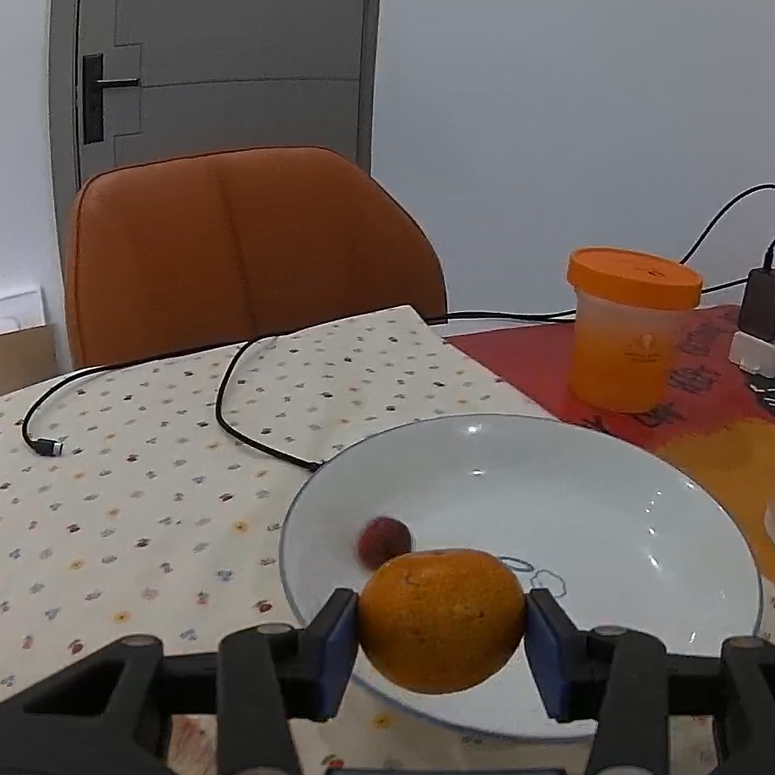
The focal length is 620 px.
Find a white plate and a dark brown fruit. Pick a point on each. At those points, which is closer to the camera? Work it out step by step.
White plate: pixel (597, 521), depth ≈ 31.1 cm
Dark brown fruit: pixel (384, 536), depth ≈ 26.0 cm
Depths: 26.0 < 31.1
Closer to the camera: dark brown fruit
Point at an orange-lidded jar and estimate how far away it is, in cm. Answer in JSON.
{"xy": [629, 295], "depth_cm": 39.4}
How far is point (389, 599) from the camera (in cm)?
13.3
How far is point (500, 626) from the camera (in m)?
0.132
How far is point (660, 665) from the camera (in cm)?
8.8
